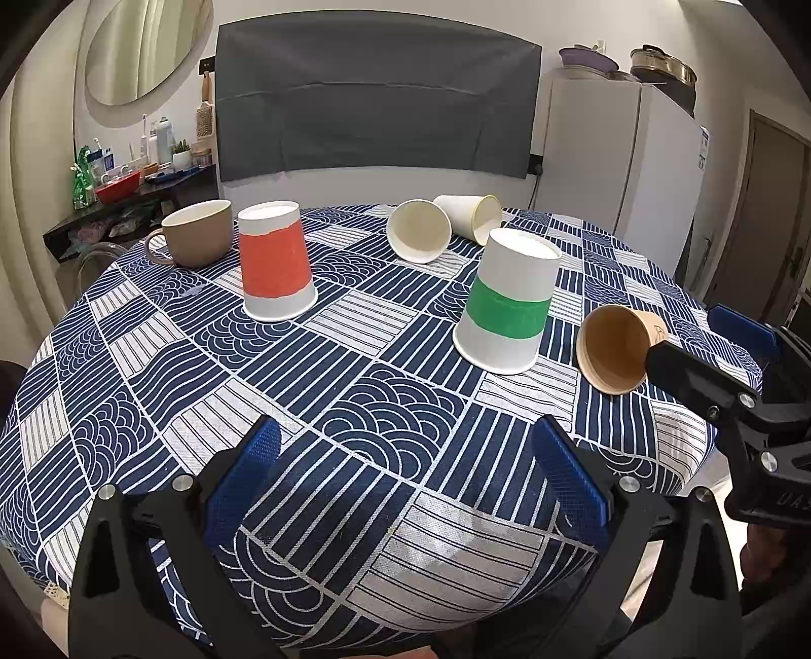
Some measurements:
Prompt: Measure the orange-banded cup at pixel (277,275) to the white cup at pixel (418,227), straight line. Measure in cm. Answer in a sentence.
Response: In the real scene, the orange-banded cup at pixel (277,275) and the white cup at pixel (418,227) are separated by 18.1 centimetres, point to point.

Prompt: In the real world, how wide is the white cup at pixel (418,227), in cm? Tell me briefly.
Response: The white cup at pixel (418,227) is roughly 7.3 centimetres across.

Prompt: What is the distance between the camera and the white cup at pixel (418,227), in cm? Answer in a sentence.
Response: The z-distance from the camera to the white cup at pixel (418,227) is 35.1 centimetres.

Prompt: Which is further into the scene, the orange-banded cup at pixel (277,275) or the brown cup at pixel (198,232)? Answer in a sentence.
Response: As for the orange-banded cup at pixel (277,275) and the brown cup at pixel (198,232), the farther away is the brown cup.

